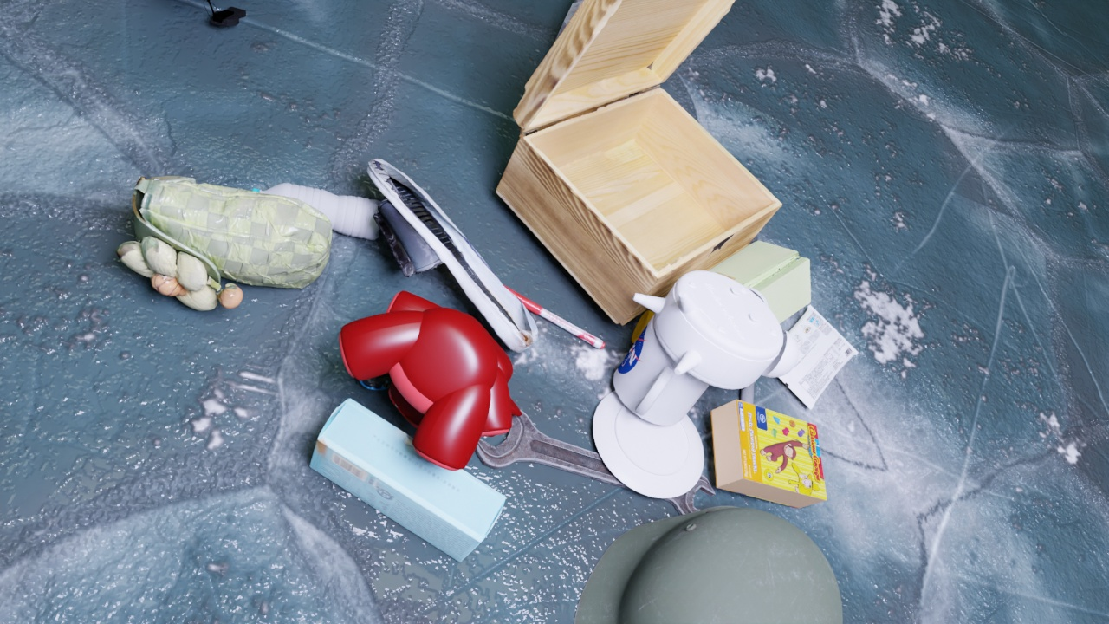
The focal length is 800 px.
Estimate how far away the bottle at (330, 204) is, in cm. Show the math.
Endpoints: (262, 191), (375, 214)
Actual size: about 12.4 cm
Apparent size = sqrt((375 - 262)^2 + (214 - 191)^2) = 115 px
Distance = focal length * actual size / apparent size = 800 * 12.4 / 115 = 86.3 cm
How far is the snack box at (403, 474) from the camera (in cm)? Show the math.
Endpoints: (322, 428), (488, 533)
Actual size: about 17.9 cm
Apparent size = sqrt((488 - 322)^2 + (533 - 428)^2) = 196 px
Distance = focal length * actual size / apparent size = 800 * 17.9 / 196 = 73.1 cm
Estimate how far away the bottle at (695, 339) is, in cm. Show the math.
Endpoints: (646, 337), (753, 351)
Actual size: about 12.7 cm
Apparent size = sqrt((753 - 646)^2 + (351 - 337)^2) = 108 px
Distance = focal length * actual size / apparent size = 800 * 12.7 / 108 = 94.1 cm
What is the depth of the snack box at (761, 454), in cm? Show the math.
Endpoints: (713, 454), (820, 454)
Actual size: about 11.9 cm
Apparent size = 820 - 713 = 107 px
Distance = focal length * actual size / apparent size = 800 * 11.9 / 107 = 89.0 cm
